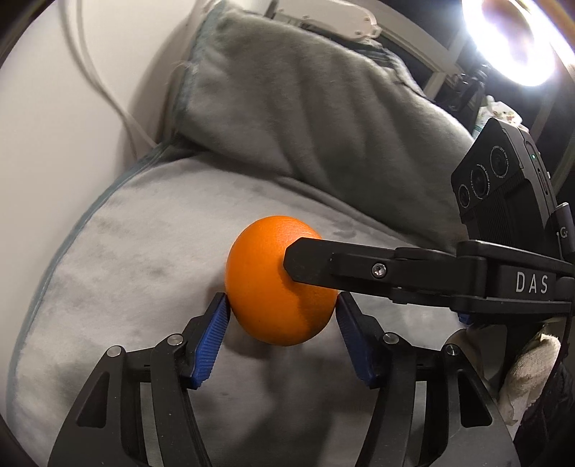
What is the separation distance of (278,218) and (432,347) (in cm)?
23.1

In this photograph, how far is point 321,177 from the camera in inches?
10.77

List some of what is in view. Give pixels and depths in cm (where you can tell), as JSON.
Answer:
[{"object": "grey plush blanket", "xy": [126, 287], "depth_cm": 12.3}, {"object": "bright lamp", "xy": [518, 36]}, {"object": "thick roll", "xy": [306, 119], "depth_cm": 22.3}]

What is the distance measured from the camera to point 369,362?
6.7cm

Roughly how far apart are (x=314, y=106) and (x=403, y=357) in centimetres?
24.0

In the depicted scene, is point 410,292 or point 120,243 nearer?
point 410,292

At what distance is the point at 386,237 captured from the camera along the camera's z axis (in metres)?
0.294

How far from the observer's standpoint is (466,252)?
4.4cm

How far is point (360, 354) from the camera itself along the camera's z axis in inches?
2.96

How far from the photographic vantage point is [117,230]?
14.6 centimetres

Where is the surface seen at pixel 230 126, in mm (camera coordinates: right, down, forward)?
(-57, -122, 214)

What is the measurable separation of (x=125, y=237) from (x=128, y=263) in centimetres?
2.5

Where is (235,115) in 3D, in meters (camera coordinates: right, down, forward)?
(-0.052, -0.134, 0.210)

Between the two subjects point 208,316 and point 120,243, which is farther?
point 120,243

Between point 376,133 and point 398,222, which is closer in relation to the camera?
point 376,133

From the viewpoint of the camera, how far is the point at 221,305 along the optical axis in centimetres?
10.4

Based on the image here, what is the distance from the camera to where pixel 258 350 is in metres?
0.134

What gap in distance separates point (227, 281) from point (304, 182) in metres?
0.206
